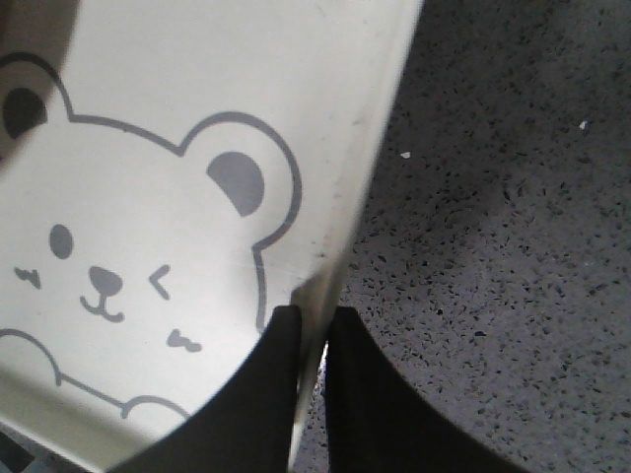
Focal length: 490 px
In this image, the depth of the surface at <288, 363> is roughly 8.8 centimeters.
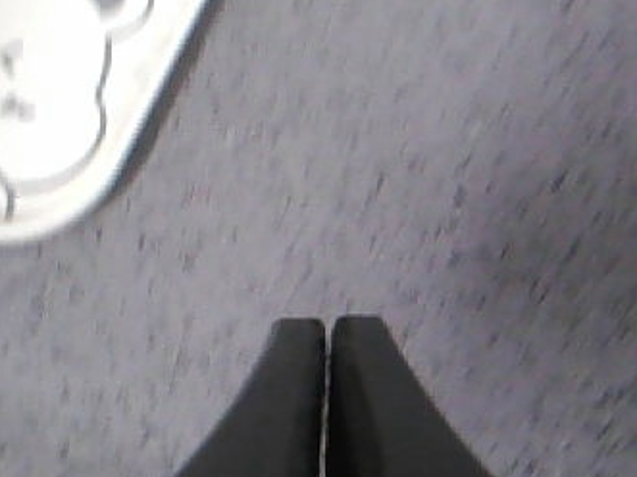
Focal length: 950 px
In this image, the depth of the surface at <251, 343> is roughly 28.7 centimeters.
